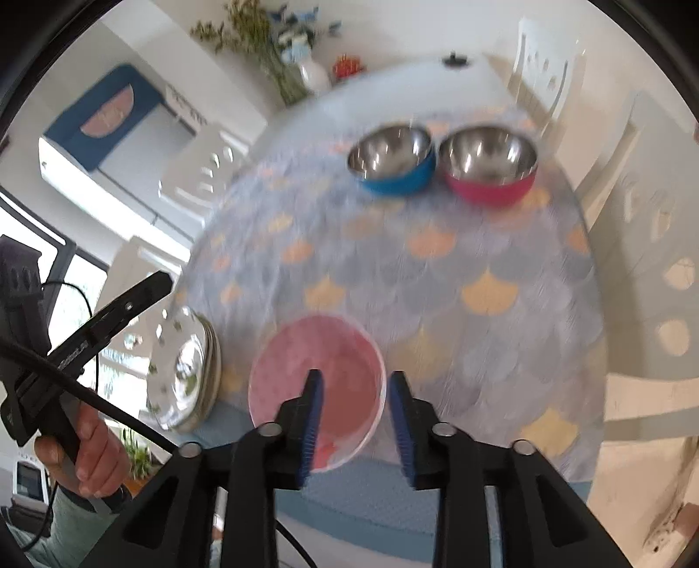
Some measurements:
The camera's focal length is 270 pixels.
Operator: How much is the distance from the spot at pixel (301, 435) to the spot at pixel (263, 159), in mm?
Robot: 745 millimetres or so.
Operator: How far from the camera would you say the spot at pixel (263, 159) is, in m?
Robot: About 0.624 metres from the camera.
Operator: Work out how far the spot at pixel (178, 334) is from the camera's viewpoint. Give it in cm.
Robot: Estimated at 39.7 centimetres.
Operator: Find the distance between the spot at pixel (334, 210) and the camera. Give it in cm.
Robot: Its depth is about 38.9 centimetres.
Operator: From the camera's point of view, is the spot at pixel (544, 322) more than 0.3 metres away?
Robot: No
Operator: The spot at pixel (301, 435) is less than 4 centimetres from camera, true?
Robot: No
